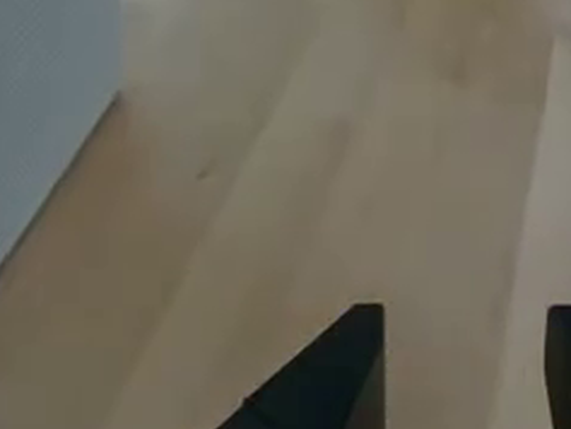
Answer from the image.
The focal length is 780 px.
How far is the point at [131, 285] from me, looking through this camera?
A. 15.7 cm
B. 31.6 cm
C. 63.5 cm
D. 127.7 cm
B.

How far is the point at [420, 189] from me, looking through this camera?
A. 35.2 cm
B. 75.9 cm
A.

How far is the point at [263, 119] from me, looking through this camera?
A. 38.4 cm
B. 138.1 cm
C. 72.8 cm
A.

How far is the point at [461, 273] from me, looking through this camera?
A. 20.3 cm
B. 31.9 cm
B.

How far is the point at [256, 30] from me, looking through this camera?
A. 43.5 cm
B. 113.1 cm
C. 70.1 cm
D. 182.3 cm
A.

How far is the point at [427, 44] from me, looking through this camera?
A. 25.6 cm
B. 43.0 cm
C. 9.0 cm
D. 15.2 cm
B.

